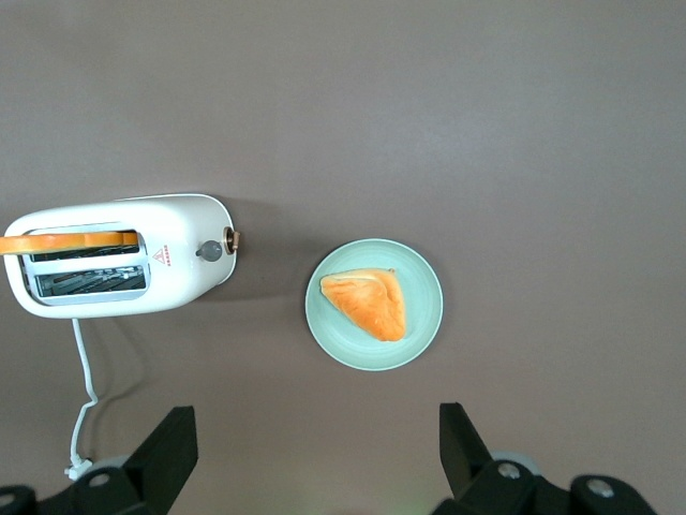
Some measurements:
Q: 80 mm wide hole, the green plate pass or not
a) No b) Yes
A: a
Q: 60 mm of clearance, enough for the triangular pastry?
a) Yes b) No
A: b
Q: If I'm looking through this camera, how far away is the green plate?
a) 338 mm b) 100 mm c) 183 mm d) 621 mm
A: d
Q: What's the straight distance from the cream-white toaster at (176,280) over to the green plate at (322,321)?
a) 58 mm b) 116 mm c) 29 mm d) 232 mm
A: d
